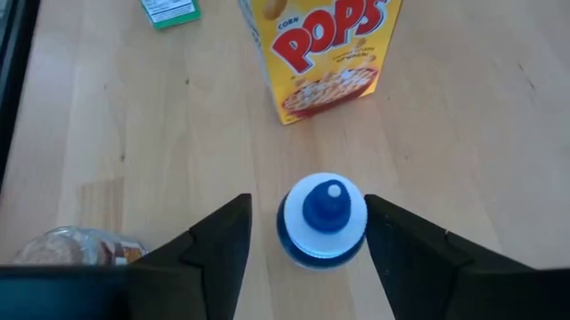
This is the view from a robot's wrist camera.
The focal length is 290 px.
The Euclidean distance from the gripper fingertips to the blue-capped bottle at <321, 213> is 23 mm.
